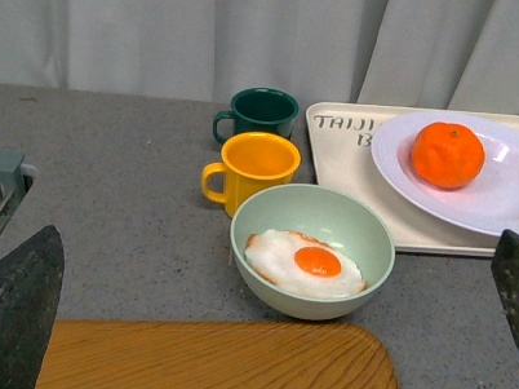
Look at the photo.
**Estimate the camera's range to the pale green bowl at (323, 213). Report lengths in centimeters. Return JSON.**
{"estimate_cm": 47.8}

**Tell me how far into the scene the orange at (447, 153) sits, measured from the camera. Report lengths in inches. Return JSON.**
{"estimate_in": 21.6}

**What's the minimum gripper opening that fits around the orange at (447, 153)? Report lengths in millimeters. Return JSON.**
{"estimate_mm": 73}

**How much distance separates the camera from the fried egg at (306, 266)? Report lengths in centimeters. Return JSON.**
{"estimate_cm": 43.7}

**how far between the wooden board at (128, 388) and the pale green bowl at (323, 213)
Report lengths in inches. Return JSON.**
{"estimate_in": 8.9}

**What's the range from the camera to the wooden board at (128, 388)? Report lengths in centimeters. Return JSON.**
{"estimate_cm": 35.5}

